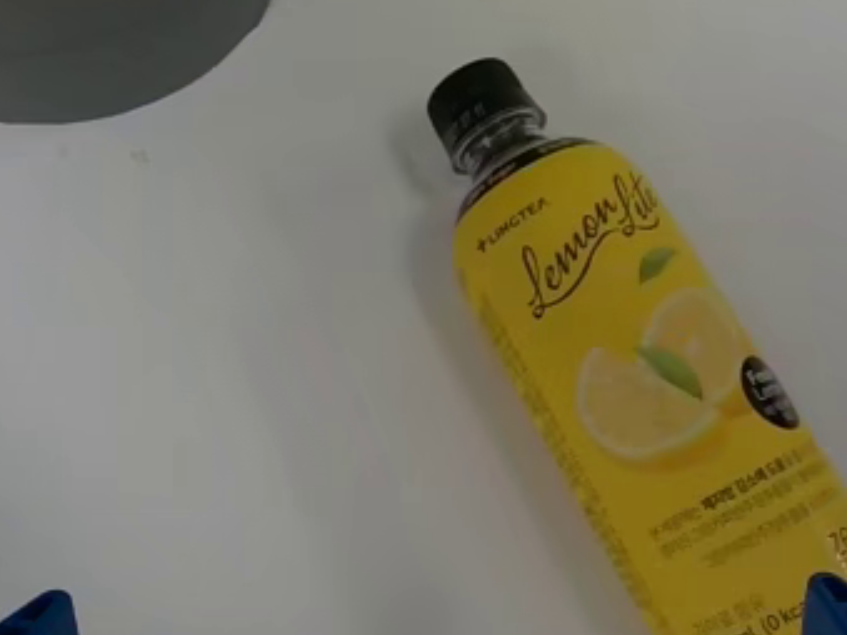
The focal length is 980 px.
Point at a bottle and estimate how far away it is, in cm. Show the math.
Pixel: (695, 473)
Endpoints: (559, 461), (747, 341)
Apparent span = √((747 - 559)² + (461 - 341)²) = 223 px
Real span ≈ 5.8 cm
Distance from the camera = focal length × real span / apparent span = 980 × 5.8 / 223 = 25.5 cm
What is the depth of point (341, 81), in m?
0.345
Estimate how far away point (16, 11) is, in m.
0.274
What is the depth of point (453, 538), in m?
0.290
